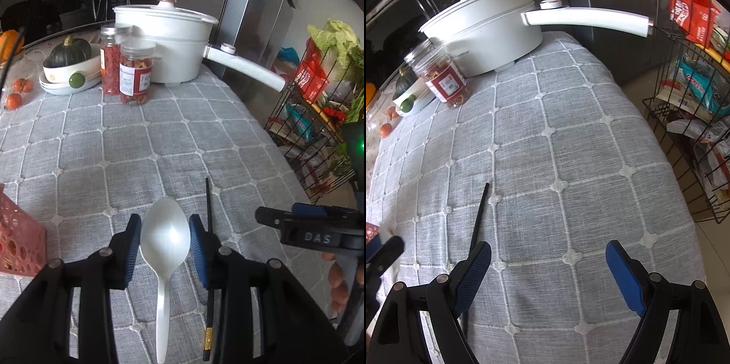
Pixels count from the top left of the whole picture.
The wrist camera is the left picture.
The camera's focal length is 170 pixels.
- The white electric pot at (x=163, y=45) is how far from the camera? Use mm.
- 241 mm or so.
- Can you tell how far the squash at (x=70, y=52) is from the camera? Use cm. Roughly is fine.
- I'd estimate 21 cm.
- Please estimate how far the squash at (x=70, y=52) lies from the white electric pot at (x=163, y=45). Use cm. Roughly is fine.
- Around 19 cm.
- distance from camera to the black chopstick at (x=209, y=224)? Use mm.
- It's roughly 206 mm from the lens.
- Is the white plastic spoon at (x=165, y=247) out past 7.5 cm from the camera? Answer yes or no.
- yes
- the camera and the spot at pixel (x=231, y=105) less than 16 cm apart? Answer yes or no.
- no
